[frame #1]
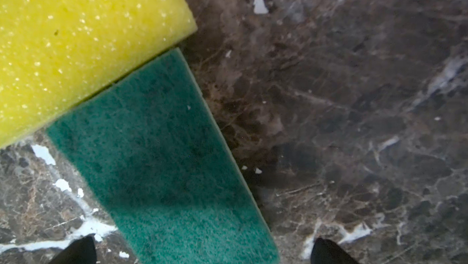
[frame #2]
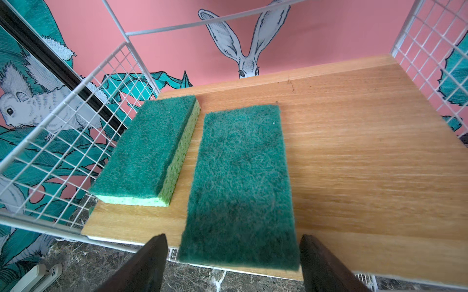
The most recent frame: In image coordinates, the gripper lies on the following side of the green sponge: right.
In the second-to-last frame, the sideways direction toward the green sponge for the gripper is left.
